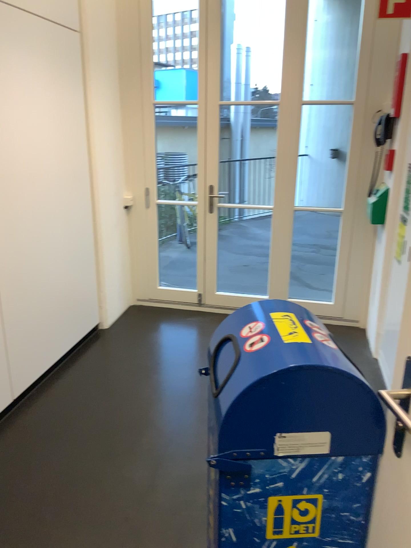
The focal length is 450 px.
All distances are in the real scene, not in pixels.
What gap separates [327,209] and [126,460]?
2.35 metres

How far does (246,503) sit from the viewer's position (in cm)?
106

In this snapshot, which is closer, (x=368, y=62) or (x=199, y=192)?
(x=368, y=62)

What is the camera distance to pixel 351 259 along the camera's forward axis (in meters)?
3.59

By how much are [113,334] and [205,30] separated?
239cm

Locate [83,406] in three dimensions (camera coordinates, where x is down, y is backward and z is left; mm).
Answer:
(797, -2611, 696)

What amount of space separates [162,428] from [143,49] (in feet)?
9.15

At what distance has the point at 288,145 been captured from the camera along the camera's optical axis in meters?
3.40

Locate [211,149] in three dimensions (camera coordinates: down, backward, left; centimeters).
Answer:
(-94, -360, -6)

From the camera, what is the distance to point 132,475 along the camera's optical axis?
2.11m

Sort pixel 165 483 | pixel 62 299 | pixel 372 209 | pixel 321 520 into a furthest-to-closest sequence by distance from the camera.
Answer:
pixel 372 209 → pixel 62 299 → pixel 165 483 → pixel 321 520

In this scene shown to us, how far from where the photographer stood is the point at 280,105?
11.1ft

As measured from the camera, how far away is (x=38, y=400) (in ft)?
8.73

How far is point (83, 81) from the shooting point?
3.11 metres

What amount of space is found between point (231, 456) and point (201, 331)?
2586mm

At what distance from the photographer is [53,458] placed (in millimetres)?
2211

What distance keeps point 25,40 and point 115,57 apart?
101cm

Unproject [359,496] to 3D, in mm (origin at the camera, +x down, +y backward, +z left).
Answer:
(535, -1063, -363)

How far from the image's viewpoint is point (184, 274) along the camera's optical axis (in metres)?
4.23

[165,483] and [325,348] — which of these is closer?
[325,348]

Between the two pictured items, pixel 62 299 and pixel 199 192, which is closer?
pixel 62 299

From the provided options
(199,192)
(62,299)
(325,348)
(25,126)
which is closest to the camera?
(325,348)

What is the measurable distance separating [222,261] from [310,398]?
11.9 feet
